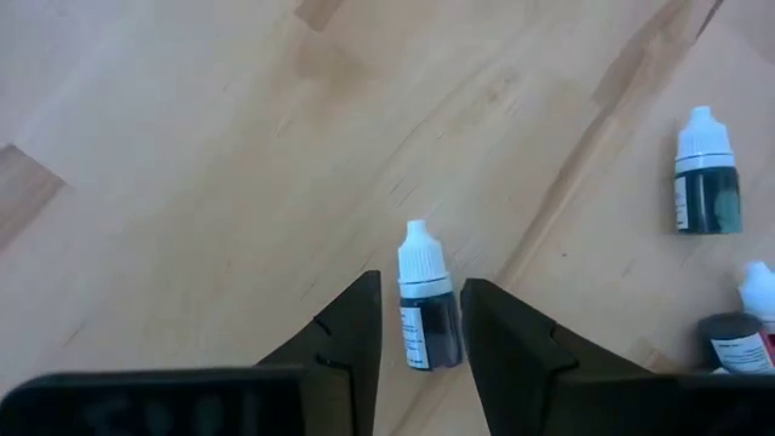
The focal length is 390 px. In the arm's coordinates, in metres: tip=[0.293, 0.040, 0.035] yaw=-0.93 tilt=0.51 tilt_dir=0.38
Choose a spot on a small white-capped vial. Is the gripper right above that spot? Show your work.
Small white-capped vial: pixel (426, 308)
Going straight down, the gripper lands at: (414, 289)
Gap right in the picture ≈ 0.004 m
Gap up in the picture ≈ -0.005 m
Picture right, in the arm's axes = (cos(yaw), sin(yaw)) = (cos(-0.93), sin(-0.93)) = (0.598, -0.802)
Picture up, in the arm's axes = (-sin(yaw), cos(yaw)) = (0.802, 0.598)
Move = gap right * picture right + gap up * picture up = 0.004 * (0.598, -0.802) + (-0.005) * (0.802, 0.598) = (-0.002, -0.006) m
Goal = tip + move = (0.293, 0.040) + (-0.002, -0.006) = (0.291, 0.034) m
Distance to move = sqrt((-0.002)^2 + (-0.006)^2) = 0.006 m
Lined up (within 0.02 m)? 0.006 < 0.02, so yes
